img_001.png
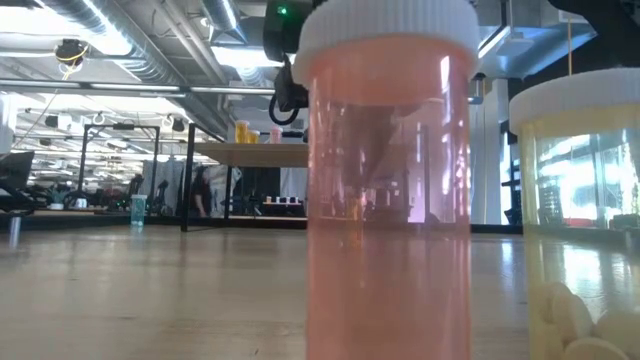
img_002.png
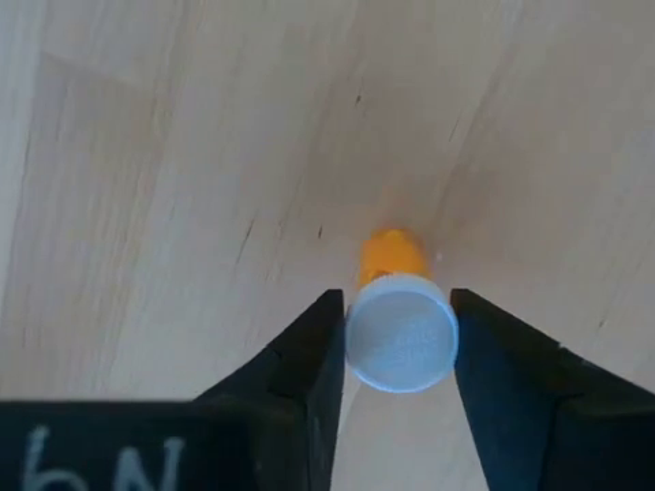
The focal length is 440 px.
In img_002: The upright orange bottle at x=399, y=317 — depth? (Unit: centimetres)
9.2
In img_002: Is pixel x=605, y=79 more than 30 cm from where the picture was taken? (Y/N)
N
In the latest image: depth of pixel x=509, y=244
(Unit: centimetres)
14.5
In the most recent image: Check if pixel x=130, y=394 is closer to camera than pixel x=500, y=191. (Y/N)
N
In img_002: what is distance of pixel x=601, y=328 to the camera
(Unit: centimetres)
14.9
